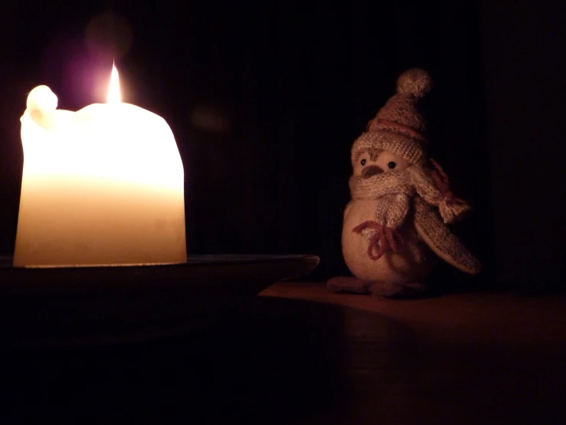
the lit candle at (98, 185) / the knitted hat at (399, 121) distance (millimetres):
220
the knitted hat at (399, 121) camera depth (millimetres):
455
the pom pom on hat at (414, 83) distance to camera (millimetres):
465
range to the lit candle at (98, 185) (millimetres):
298
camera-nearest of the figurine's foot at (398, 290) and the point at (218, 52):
figurine's foot at (398, 290)
